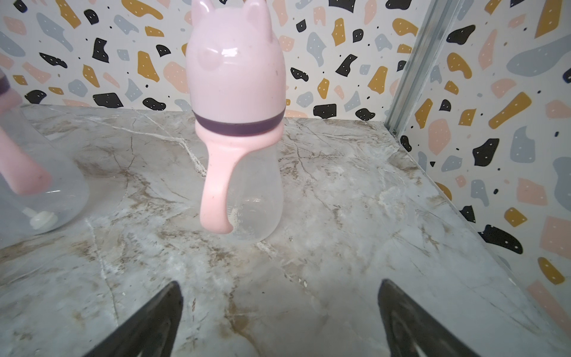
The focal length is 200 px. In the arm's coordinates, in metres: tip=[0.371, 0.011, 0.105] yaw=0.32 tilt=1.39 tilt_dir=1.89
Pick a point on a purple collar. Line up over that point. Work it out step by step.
Purple collar: at (233, 129)
Going straight down, the gripper lands at: (275, 353)
Gap right in the image: about -0.036 m
Gap up in the image: about 0.074 m
Image right, in the arm's axes = (cos(yaw), sin(yaw)) = (cos(0.32), sin(0.32)) = (0.949, 0.315)
Image up, in the arm's axes = (-sin(yaw), cos(yaw)) = (-0.315, 0.949)
Move = gap right * image right + gap up * image up = -0.036 * (0.949, 0.315) + 0.074 * (-0.315, 0.949) = (-0.057, 0.059) m
Goal = tip + move = (0.371, 0.011) + (-0.057, 0.059) = (0.314, 0.070) m
Length of the move = sqrt((-0.057)^2 + 0.059^2) = 0.082 m
Lined up to begin with (within 0.02 m)? 0.082 >= 0.02, so no
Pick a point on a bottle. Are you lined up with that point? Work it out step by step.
Bottle: at (235, 56)
Going straight down, the gripper lands at: (275, 353)
Gap right in the image: about -0.032 m
Gap up in the image: about 0.079 m
Image right, in the arm's axes = (cos(yaw), sin(yaw)) = (cos(0.32), sin(0.32)) = (0.949, 0.315)
Image up, in the arm's axes = (-sin(yaw), cos(yaw)) = (-0.315, 0.949)
Move = gap right * image right + gap up * image up = -0.032 * (0.949, 0.315) + 0.079 * (-0.315, 0.949) = (-0.055, 0.065) m
Goal = tip + move = (0.371, 0.011) + (-0.055, 0.065) = (0.316, 0.076) m
Length of the move = sqrt((-0.055)^2 + 0.065^2) = 0.085 m
Lined up (within 0.02 m)? 0.085 >= 0.02, so no
